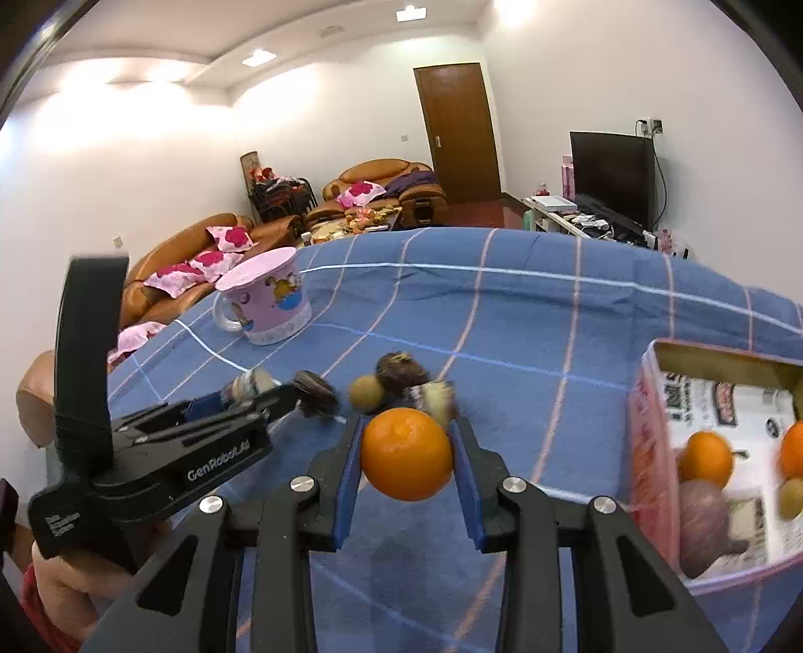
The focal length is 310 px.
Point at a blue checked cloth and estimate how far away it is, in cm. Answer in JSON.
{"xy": [539, 327], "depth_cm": 23.8}
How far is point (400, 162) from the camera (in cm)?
335.1
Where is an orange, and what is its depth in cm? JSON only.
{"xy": [405, 454], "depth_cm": 10.1}
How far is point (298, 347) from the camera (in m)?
0.30
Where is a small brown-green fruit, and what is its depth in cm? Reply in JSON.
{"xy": [366, 393], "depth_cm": 20.6}
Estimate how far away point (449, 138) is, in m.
3.42
